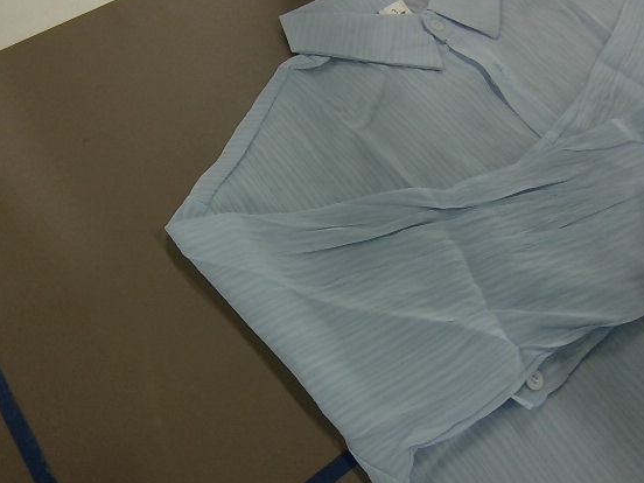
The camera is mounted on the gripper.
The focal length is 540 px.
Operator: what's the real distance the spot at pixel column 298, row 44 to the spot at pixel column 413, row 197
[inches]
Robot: around 6.5 inches
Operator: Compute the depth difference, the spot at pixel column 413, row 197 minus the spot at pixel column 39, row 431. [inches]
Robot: around 3.3 inches
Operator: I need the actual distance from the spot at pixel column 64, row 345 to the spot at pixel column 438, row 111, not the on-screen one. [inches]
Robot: around 12.2 inches
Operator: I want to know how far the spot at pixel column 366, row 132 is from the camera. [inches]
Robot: around 16.2 inches
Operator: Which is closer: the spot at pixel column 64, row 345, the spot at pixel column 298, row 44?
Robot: the spot at pixel column 64, row 345
